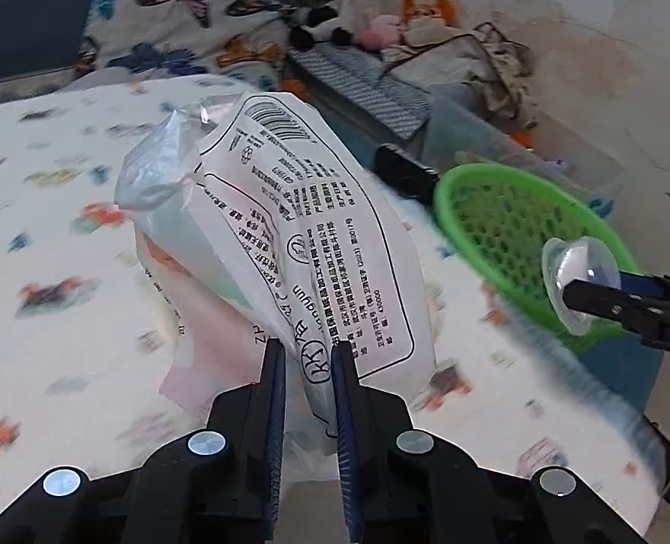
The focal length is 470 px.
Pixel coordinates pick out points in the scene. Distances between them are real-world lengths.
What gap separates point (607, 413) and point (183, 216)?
345mm

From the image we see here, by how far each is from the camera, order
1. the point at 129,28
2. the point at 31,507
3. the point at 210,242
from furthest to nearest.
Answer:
the point at 129,28 > the point at 210,242 > the point at 31,507

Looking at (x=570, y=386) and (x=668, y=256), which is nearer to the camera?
(x=570, y=386)

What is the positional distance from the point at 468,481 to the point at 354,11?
1.411 meters

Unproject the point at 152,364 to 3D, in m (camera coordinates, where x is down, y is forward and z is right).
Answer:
(0.056, 0.260, -0.107)

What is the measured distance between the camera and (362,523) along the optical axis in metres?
0.069

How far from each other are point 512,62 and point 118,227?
3.367 ft

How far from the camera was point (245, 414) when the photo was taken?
3.57 inches

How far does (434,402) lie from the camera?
0.292 meters

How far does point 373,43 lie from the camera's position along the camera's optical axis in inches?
48.10

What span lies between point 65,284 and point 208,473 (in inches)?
10.38

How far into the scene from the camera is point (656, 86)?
811 millimetres

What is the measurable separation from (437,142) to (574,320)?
31.82 inches

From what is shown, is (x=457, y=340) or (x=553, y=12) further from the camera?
(x=553, y=12)

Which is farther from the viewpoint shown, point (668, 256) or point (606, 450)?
point (668, 256)

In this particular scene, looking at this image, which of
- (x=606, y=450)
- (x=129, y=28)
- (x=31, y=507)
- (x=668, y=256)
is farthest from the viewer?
(x=129, y=28)

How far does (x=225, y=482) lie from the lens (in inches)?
2.91

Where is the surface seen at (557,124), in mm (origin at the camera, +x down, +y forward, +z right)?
(-353, 1027, 557)

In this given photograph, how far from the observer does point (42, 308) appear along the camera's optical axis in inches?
10.28

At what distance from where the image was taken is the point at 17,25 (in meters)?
0.859

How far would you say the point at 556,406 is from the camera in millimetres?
312

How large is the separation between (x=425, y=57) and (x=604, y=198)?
59.5 cm

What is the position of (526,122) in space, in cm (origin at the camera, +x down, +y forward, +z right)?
(-35.5, 103.4, 47.2)
